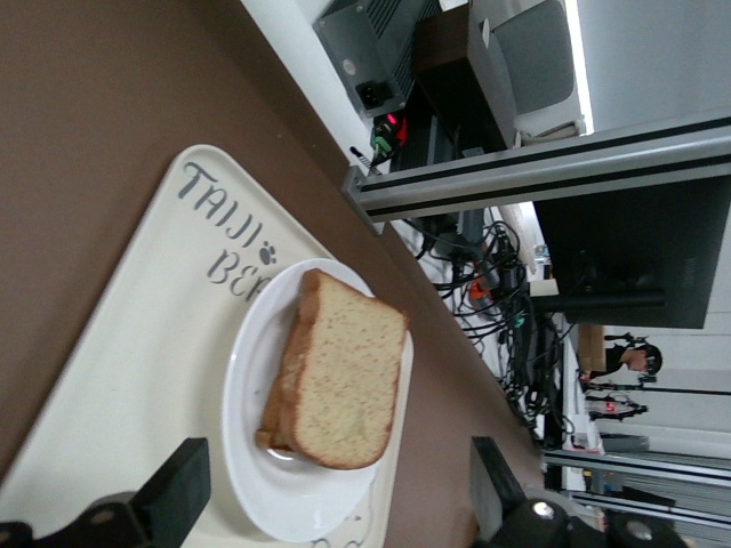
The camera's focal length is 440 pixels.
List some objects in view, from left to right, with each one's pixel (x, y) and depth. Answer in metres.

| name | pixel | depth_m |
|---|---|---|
| cream serving tray | [145, 375] | 0.268 |
| white plate | [292, 500] | 0.346 |
| bread slice | [335, 389] | 0.341 |
| black monitor | [648, 256] | 0.894 |

